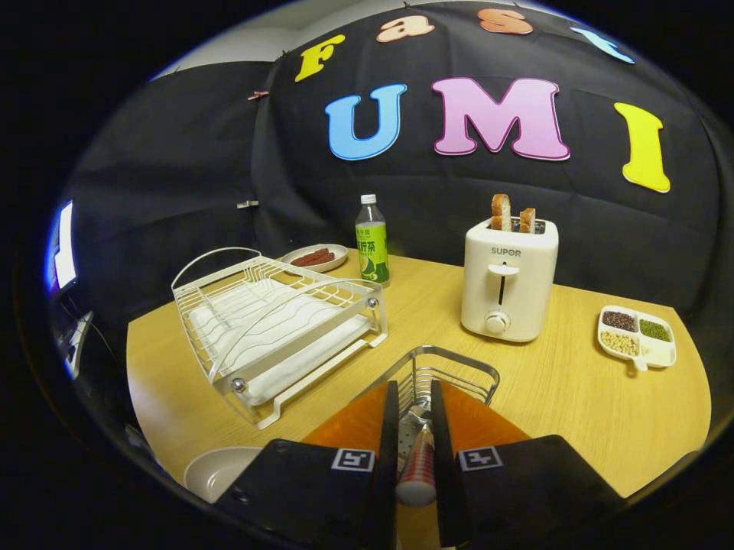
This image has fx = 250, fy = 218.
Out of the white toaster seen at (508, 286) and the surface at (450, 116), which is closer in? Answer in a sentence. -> Pretty sure it's the white toaster seen at (508, 286).
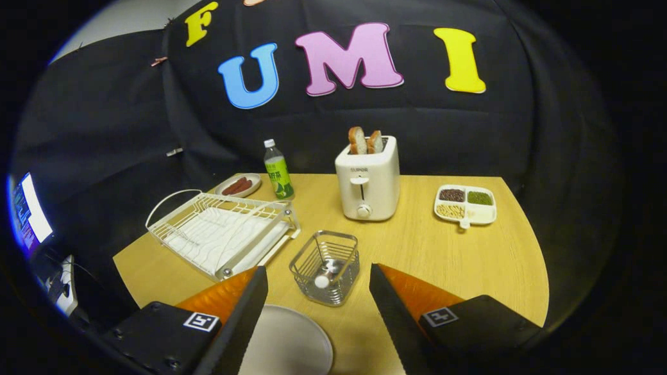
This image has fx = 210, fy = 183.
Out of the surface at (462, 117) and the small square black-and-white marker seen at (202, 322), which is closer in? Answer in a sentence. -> Pretty sure it's the small square black-and-white marker seen at (202, 322).
